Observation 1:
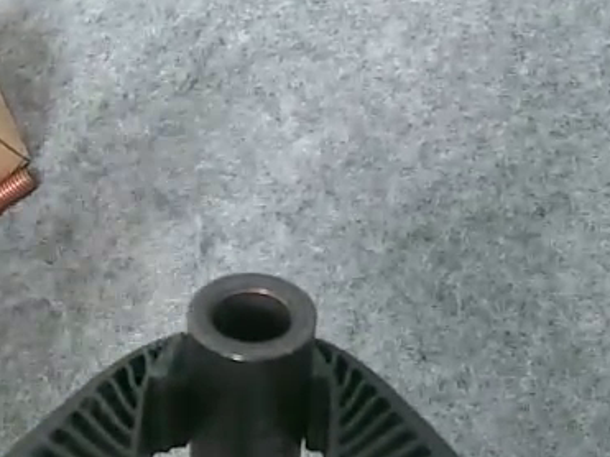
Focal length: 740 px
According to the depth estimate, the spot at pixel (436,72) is 26cm from the camera.
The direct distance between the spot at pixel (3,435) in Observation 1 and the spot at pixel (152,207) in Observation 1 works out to 9cm.
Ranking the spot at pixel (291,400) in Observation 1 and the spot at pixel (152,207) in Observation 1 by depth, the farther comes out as the spot at pixel (152,207) in Observation 1.
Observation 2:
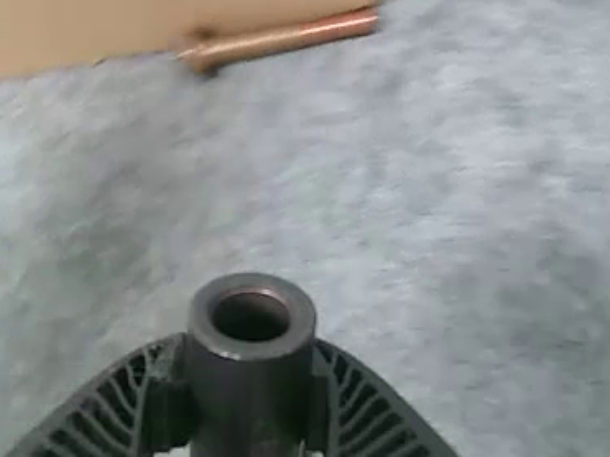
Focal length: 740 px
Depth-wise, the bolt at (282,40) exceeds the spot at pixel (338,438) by 17cm.
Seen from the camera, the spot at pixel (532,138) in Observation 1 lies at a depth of 24cm.
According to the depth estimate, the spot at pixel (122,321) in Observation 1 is 25cm from the camera.
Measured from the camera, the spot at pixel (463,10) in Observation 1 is 26cm away.
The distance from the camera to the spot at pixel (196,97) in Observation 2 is 28cm.
